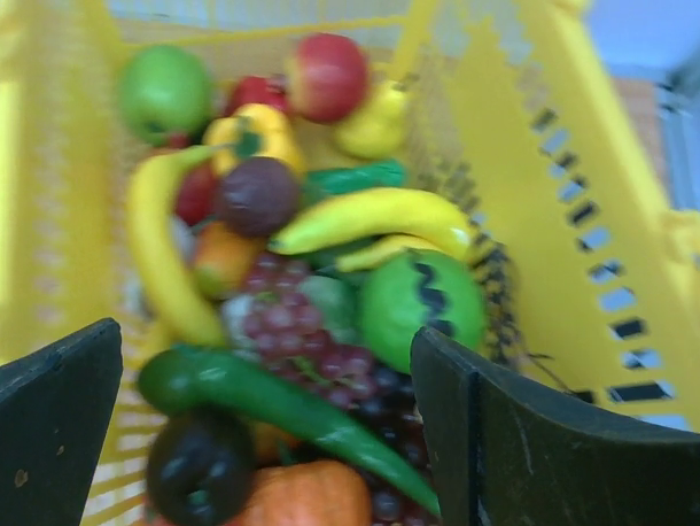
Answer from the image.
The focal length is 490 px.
Operator: fingers to the food seen at (309, 230) how far
(in centimeters) Roughly is fine. Digits only.
Robot: 19
Operator: distance from fingertips to the green cucumber seen at (285, 404)? (in centimeters) Roughly is fine. Digits only.
Robot: 16
